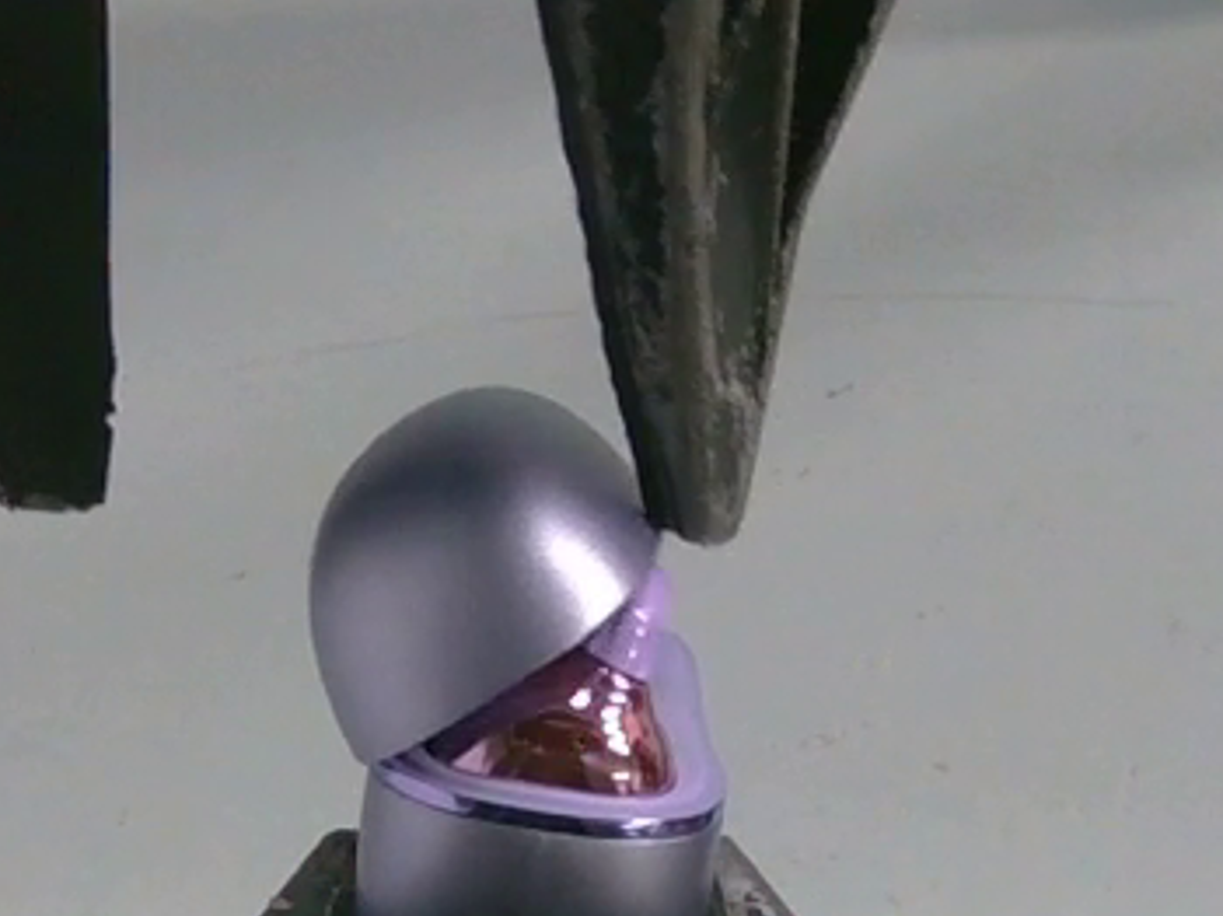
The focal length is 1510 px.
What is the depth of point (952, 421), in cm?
40.3
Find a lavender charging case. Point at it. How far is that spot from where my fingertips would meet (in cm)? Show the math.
Where the fingertips would meet: at (546, 877), depth ≈ 14.9 cm
Lavender charging case: at (504, 666), depth ≈ 10.6 cm
Forward = object depth - fingertip depth = 10.6 - 14.9 = -4.3 cm
Right of the fingertips ≈ -0.2 cm
Down from the fingertips ≈ -2.0 cm
Straight-line distance = √(forward² + right² + down²) = √((-4.3)² + (-0.2)² + (-2.0)²) = 4.7 cm
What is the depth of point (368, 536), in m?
0.11
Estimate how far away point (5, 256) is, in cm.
14.0
